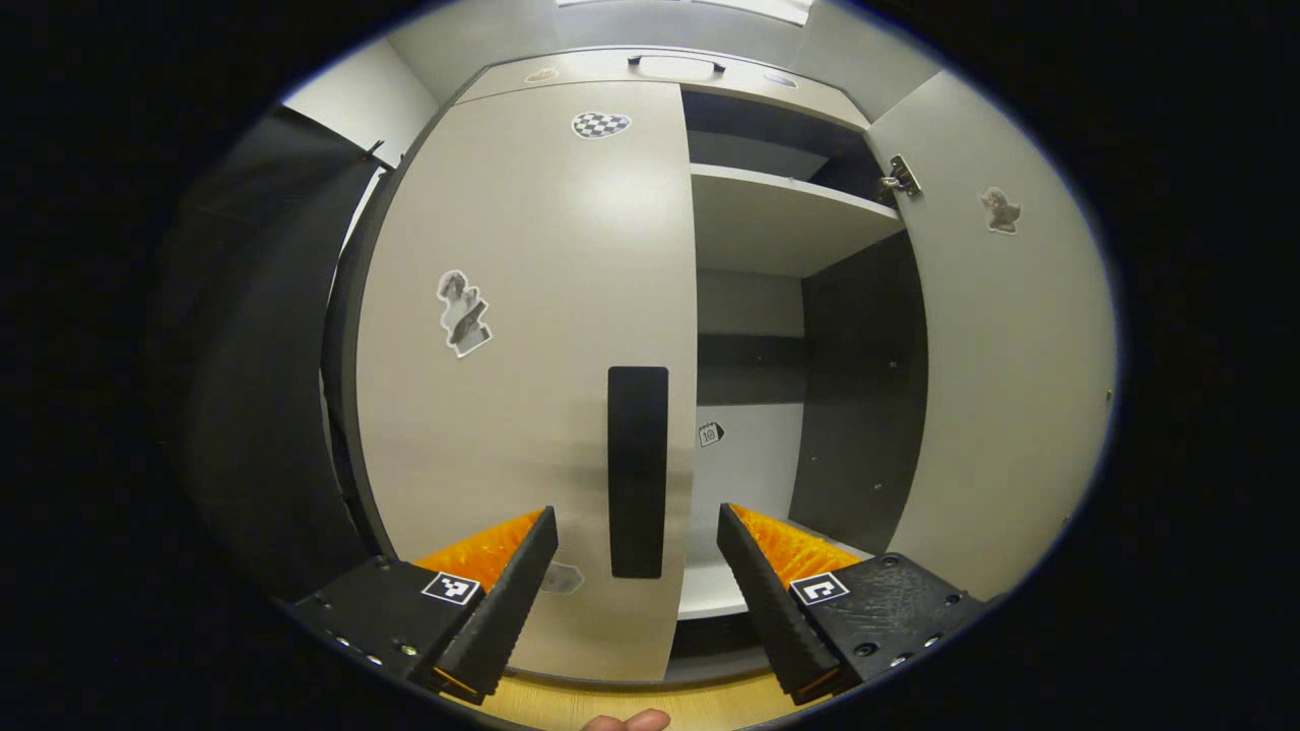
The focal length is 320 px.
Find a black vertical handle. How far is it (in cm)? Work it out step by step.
Position in the image: (637, 472)
Endpoints: (607, 472), (666, 473)
Size in the image = sqrt((666 - 607)^2 + (473 - 472)^2) = 59 px
Actual size ≈ 2.9 cm
Depth = focal length * actual size / size in the image = 320 * 2.9 / 59 = 15.7 cm
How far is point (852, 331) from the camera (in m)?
0.358
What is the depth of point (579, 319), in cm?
18.5
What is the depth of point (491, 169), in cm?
18.0
